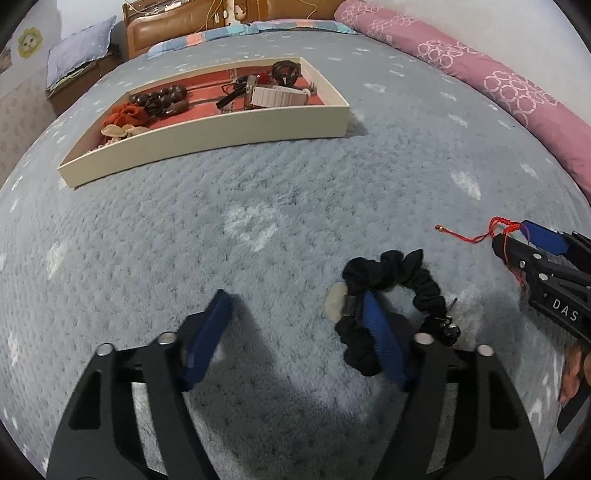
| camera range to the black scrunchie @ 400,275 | 118mm. |
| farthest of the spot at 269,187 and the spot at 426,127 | The spot at 426,127. |
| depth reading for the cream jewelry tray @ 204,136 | 182mm. |
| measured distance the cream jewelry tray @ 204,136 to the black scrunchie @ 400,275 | 189mm. |
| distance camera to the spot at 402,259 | 123mm. |
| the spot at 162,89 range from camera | 285mm. |
